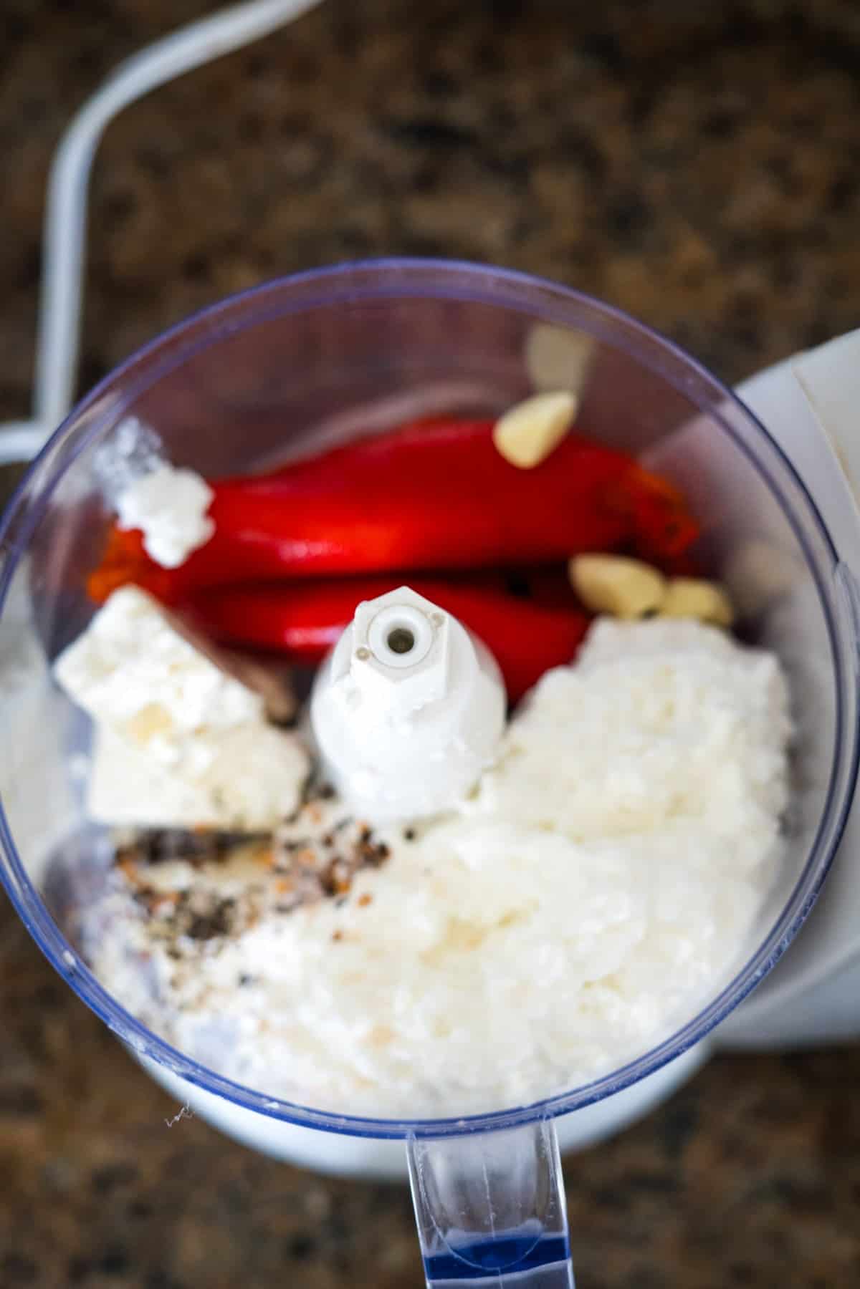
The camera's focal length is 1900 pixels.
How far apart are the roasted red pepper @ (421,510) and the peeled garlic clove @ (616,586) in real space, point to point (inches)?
1.8 inches.

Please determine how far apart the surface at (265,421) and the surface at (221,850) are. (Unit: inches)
4.5 inches.

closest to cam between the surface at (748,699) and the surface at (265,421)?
The surface at (748,699).

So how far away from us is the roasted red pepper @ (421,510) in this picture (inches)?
16.0 inches.

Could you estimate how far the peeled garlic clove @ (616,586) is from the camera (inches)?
15.9 inches.

